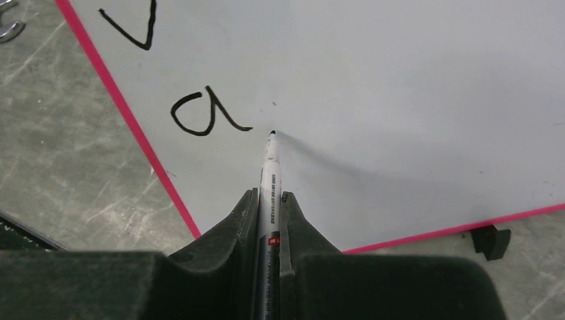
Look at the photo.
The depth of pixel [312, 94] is 0.179 m.
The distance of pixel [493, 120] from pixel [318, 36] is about 0.115 m.
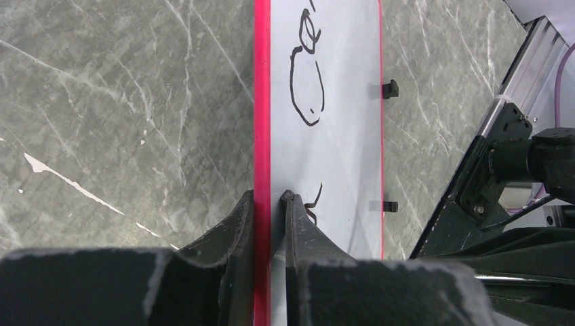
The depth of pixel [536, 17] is 0.520 m.
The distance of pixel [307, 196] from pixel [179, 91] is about 0.213 m.
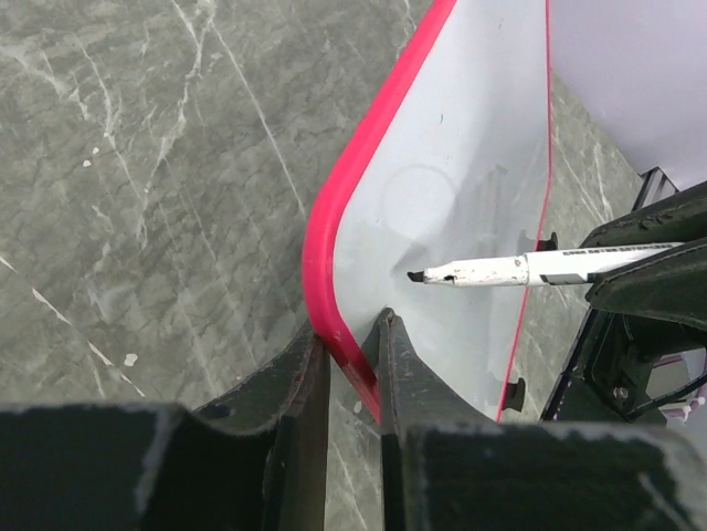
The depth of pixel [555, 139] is 0.549 m.
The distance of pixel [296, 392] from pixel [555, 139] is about 0.552 m.
